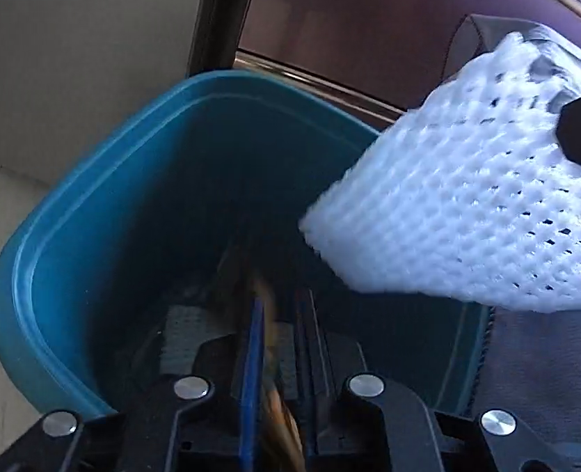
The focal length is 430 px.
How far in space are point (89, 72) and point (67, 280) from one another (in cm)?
52.6

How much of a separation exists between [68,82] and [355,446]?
2.314 feet

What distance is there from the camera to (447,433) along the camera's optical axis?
0.079 meters

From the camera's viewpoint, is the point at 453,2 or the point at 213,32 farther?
the point at 213,32

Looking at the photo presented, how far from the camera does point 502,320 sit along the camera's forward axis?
0.556 ft

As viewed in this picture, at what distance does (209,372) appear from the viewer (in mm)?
88

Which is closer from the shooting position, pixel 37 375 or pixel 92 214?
pixel 37 375

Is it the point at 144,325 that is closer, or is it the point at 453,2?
the point at 144,325

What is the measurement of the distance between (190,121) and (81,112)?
545mm

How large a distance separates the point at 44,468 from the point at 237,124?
209mm

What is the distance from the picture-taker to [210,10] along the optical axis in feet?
1.737

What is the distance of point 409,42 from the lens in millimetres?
565

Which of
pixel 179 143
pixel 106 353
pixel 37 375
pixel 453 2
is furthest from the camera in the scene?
pixel 453 2

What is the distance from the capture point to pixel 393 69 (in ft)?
2.004

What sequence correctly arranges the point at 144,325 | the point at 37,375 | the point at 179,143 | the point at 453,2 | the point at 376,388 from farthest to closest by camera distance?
the point at 453,2 → the point at 144,325 → the point at 179,143 → the point at 37,375 → the point at 376,388

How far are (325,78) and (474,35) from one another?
295mm

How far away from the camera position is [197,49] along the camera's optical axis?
0.554 m

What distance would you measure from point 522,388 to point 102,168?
19.6 cm

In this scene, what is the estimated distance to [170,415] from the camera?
71mm

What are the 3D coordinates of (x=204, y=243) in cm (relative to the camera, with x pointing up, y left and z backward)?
(-0.5, 5.8, -28.8)

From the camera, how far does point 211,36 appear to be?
0.603 m

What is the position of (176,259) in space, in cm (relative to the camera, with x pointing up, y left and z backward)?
(-1.7, 7.7, -28.4)

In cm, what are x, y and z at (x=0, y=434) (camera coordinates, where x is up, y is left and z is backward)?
(-38.5, 52.7, -59.5)
